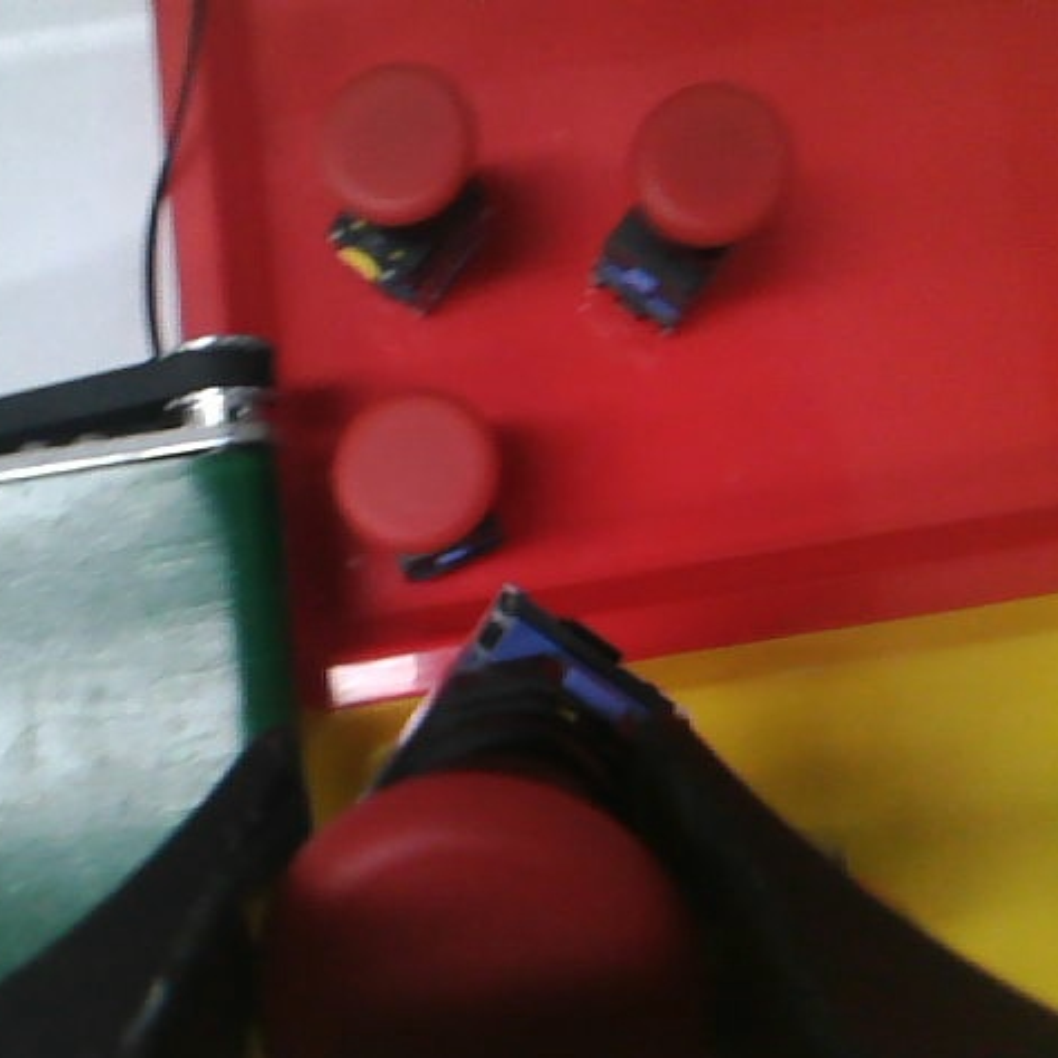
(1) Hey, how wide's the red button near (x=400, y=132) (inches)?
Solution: ~1.4 inches
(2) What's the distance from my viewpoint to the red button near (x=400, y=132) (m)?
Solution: ~0.264 meters
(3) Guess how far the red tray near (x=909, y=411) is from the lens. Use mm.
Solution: ~327 millimeters
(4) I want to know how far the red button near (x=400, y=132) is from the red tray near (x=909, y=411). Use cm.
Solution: ~17.2 centimeters
